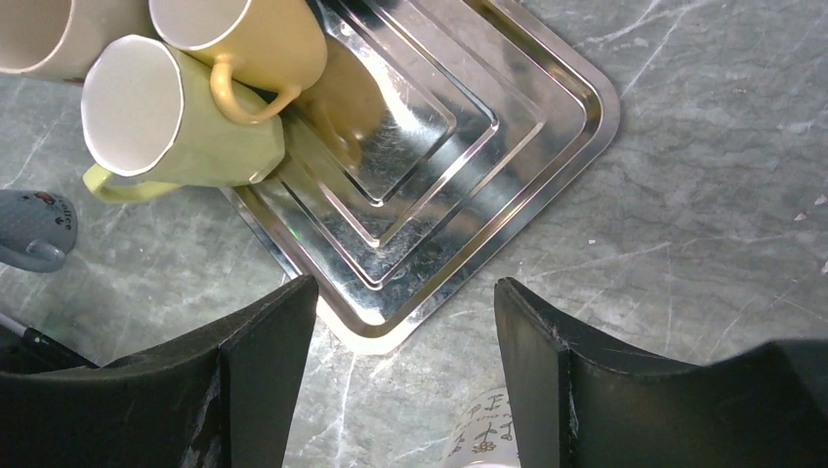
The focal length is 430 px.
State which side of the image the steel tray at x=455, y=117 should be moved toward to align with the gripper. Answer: Left.
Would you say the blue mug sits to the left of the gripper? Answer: Yes.
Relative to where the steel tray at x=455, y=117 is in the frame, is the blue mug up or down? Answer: Down.
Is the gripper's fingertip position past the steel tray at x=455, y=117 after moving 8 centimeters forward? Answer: No.
